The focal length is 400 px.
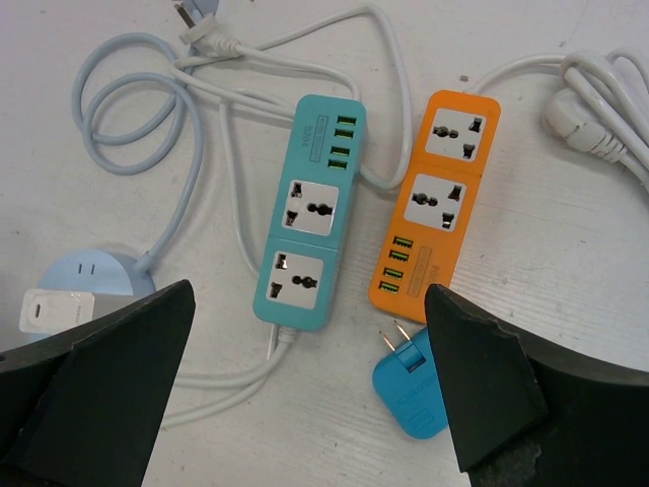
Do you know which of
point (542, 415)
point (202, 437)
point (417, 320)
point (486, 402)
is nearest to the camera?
point (542, 415)

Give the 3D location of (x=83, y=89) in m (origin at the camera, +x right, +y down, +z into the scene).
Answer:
(-0.240, -0.159, 0.391)

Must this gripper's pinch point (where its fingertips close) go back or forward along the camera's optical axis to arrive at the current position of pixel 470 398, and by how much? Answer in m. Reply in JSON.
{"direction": "back", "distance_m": 0.043}

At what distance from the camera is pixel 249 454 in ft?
0.951

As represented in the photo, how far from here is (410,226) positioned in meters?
0.264

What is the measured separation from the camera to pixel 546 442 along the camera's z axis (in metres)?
0.072

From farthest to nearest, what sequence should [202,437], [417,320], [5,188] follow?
[5,188] → [202,437] → [417,320]

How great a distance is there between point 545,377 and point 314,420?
0.783 ft

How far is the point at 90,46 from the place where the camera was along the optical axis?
40.1 cm

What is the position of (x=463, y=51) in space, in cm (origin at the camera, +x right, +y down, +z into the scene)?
(10.9, -15.6, 30.9)

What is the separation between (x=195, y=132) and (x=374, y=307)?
206mm

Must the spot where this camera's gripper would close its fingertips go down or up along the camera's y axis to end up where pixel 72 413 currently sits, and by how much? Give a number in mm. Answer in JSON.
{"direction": "down", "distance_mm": 17}

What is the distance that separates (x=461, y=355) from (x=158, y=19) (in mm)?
426

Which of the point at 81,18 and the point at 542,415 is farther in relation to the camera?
the point at 81,18

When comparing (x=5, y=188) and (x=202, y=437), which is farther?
(x=5, y=188)

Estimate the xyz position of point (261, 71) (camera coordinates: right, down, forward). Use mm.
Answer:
(-56, -156, 348)

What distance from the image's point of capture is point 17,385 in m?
0.066

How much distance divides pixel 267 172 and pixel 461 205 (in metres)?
0.158

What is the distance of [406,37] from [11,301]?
1.386 feet

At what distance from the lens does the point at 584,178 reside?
273mm

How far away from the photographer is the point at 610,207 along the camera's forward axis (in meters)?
0.266

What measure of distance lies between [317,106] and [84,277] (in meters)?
0.227

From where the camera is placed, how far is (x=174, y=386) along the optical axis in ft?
1.025

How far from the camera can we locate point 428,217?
10.31 inches

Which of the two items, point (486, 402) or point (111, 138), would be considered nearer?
point (486, 402)

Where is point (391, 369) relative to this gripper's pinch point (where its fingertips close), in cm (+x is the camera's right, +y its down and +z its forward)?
(5.1, 6.3, 11.5)

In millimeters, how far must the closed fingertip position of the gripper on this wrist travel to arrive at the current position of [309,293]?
111
